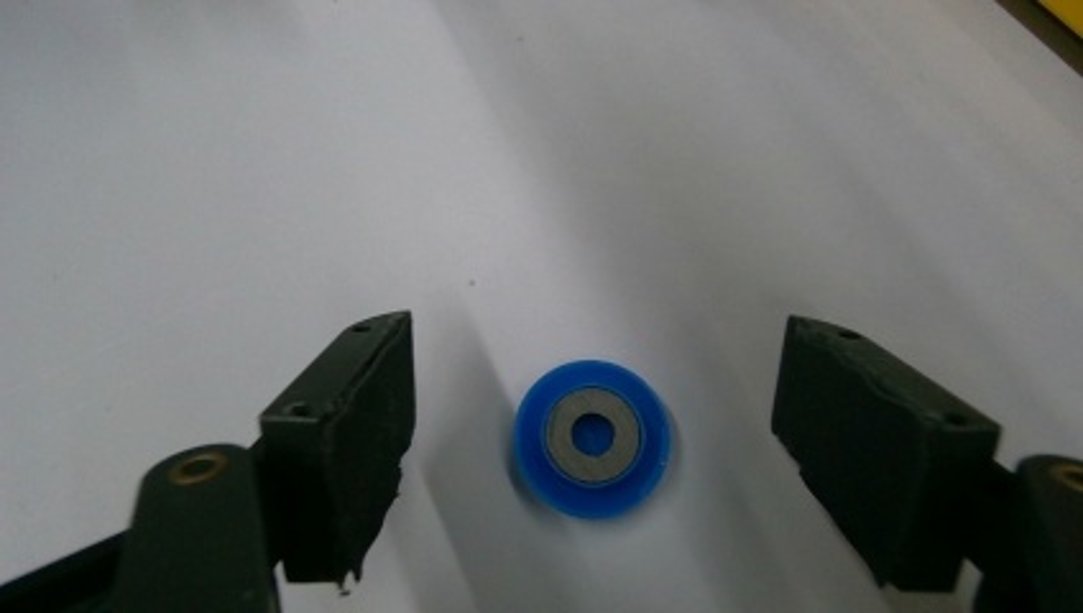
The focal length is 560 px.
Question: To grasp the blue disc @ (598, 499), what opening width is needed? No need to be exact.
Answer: 28 millimetres

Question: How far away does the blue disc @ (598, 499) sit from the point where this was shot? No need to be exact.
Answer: 99 millimetres

